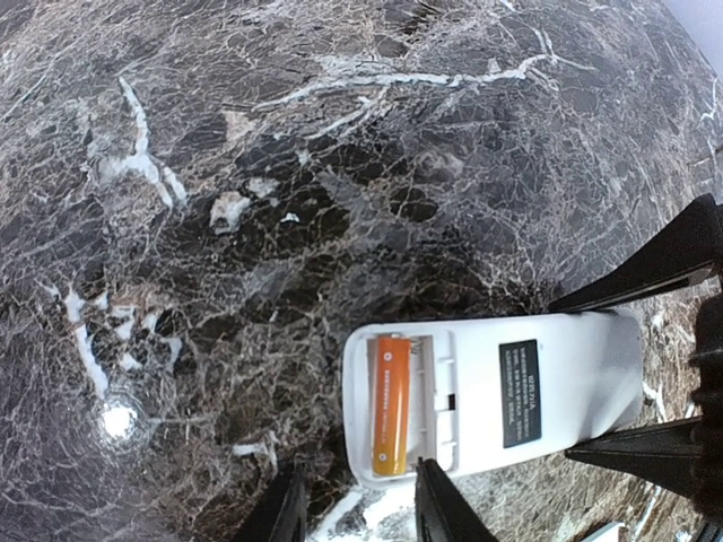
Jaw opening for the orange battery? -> About 1.0 centimeters.
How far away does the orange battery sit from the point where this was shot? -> About 11.5 centimeters.
